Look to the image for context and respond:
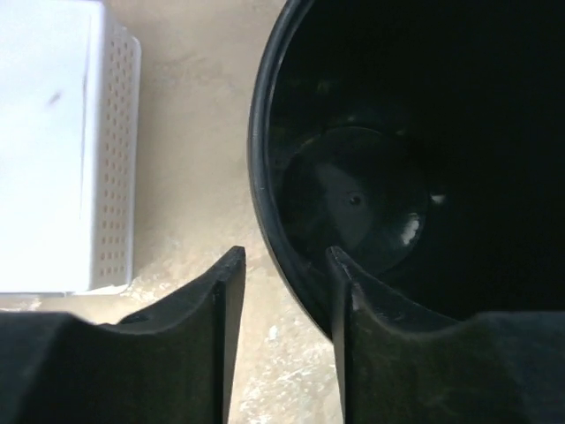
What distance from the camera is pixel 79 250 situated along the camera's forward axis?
0.301 m

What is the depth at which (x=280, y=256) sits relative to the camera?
14.5 cm

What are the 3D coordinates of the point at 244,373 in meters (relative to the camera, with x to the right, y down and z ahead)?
(-0.049, 0.178, 0.392)

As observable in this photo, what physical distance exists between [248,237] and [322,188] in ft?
0.423

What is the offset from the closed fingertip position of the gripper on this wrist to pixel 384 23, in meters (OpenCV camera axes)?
(0.065, -0.143, 0.077)

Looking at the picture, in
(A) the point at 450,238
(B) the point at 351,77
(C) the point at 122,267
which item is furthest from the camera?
(C) the point at 122,267

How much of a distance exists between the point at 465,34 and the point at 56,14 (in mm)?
346

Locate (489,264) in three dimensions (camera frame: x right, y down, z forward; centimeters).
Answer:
(14.9, 3.5, 25.5)

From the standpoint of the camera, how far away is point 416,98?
0.287 metres

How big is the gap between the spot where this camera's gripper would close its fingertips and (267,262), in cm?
25.8

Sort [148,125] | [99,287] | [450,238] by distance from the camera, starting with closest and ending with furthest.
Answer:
[450,238] < [99,287] < [148,125]

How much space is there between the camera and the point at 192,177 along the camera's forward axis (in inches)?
15.72

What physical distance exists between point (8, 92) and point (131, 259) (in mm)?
191

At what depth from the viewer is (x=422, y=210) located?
0.314 m

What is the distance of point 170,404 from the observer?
0.062 meters

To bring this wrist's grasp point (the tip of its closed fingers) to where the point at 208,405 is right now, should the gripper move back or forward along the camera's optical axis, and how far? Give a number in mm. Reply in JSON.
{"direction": "back", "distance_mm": 69}

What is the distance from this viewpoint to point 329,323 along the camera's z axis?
136mm

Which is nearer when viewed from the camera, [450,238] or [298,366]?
[450,238]

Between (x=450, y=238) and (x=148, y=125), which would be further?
(x=148, y=125)

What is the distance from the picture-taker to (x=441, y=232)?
11.69 inches

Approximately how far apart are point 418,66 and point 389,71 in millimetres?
22

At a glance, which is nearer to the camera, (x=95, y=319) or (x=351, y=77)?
(x=351, y=77)

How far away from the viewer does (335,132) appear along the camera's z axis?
0.313 m

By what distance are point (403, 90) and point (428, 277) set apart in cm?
15.3

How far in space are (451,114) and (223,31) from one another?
287 mm

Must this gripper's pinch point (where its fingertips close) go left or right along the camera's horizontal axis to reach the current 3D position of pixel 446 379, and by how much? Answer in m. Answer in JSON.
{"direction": "right", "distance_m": 0.021}

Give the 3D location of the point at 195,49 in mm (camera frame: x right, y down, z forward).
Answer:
(-111, -200, 411)
